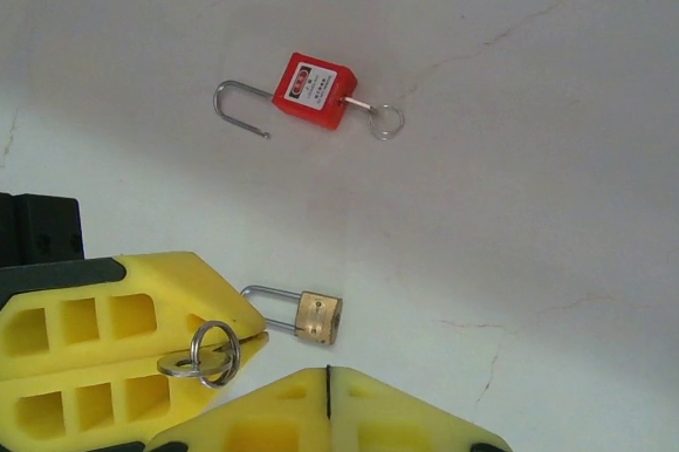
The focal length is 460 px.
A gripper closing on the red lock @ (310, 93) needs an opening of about 4.7 cm.
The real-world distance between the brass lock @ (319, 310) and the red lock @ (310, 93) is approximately 14.2 cm.
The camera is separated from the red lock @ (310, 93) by 30.3 cm.
